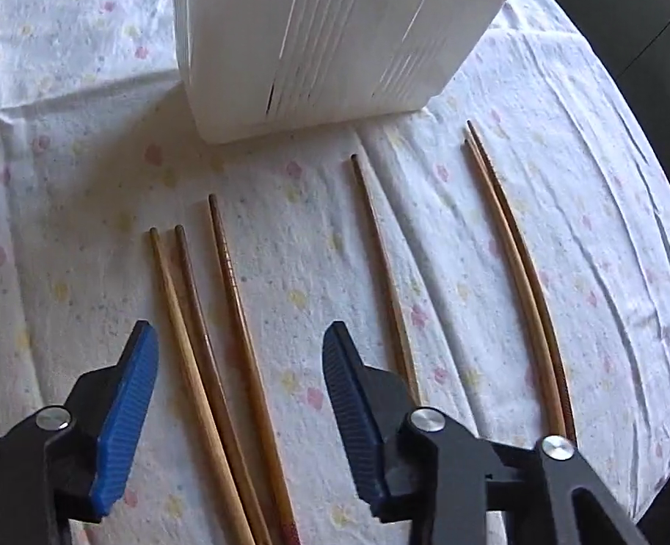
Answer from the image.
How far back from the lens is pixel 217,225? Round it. Approximately 19 centimeters.
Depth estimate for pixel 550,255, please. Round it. Approximately 25 centimeters.
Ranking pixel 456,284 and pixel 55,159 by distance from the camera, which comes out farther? Pixel 456,284.
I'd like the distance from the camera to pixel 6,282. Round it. Approximately 16 centimeters.
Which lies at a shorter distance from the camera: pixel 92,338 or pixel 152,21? Pixel 92,338.
